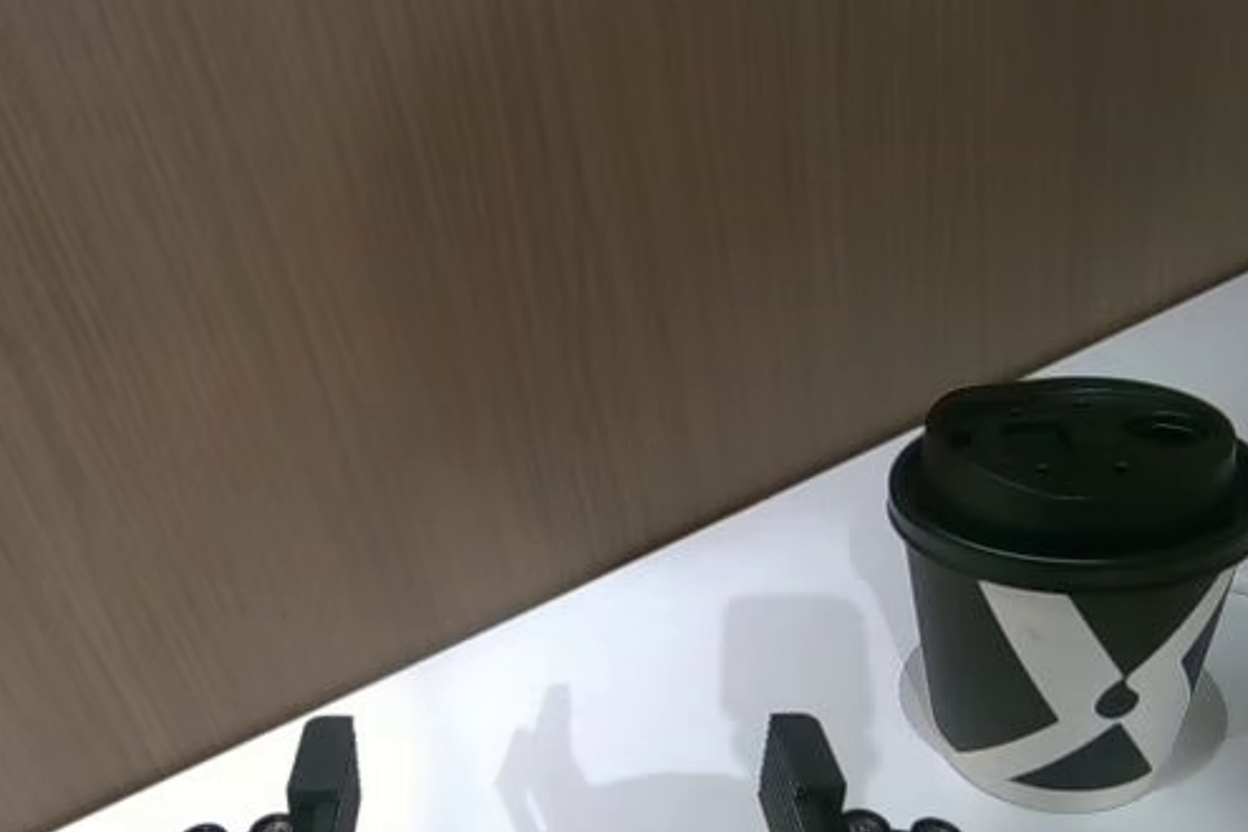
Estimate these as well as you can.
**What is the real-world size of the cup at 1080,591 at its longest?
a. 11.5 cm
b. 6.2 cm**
a. 11.5 cm

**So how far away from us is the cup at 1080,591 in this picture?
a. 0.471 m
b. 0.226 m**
b. 0.226 m

